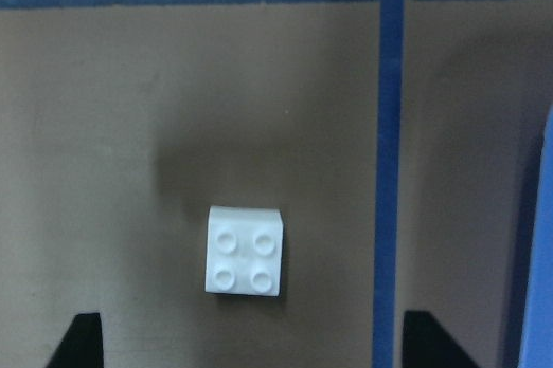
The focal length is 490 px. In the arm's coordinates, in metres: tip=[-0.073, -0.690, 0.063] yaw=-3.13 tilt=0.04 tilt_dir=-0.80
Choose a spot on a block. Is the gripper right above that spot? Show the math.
Block: at (243, 236)
Where the gripper would land: (249, 263)
Gap right in the picture ≈ -0.003 m
Gap up in the picture ≈ 0.011 m
Picture right, in the arm's axes = (cos(yaw), sin(yaw)) = (cos(-3.13), sin(-3.13)) = (-1.000, -0.012)
Picture up, in the arm's axes = (-sin(yaw), cos(yaw)) = (0.012, -1.000)
Move = gap right × picture right + gap up × picture up = -0.003 × (-1.000, -0.012) + 0.011 × (0.012, -1.000) = (0.003, -0.011) m
Goal = tip + move = (-0.073, -0.690) + (0.003, -0.011) = (-0.070, -0.701) m
Distance to move = √(0.003² + (-0.011)²) = 0.011 m
Lined up (within 0.02 m)? 0.011 < 0.02, so yes
